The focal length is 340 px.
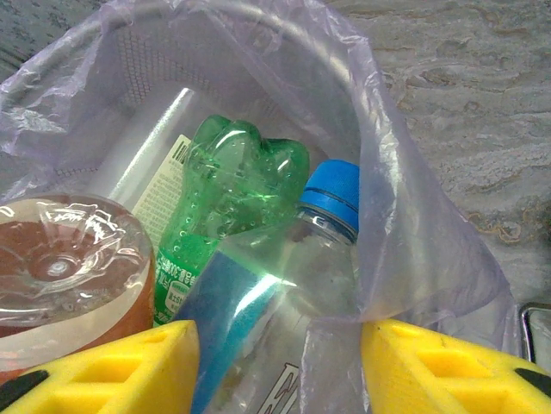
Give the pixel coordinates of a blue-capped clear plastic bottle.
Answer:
[331, 203]

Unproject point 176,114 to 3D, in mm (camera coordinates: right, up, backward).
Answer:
(-53, 50, -179)

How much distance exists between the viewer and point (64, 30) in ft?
2.257

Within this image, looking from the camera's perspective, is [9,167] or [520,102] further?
[520,102]

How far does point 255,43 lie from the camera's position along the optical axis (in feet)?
0.450

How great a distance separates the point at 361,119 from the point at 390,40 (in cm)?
38.8

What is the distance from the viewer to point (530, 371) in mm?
62

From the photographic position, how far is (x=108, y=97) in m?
0.195

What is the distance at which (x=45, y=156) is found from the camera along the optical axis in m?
0.199

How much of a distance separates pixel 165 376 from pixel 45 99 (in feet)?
0.615

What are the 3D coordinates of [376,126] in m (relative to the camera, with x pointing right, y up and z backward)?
(0.026, 0.021, -0.088)

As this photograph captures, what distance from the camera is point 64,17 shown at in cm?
65.4

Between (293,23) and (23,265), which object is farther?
(293,23)

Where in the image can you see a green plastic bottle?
(232,198)

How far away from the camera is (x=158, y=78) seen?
0.615ft

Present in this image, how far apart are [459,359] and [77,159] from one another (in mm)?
224

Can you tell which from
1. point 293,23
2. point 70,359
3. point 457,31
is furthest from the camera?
point 457,31

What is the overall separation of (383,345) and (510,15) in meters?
0.441

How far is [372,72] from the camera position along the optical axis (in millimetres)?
95
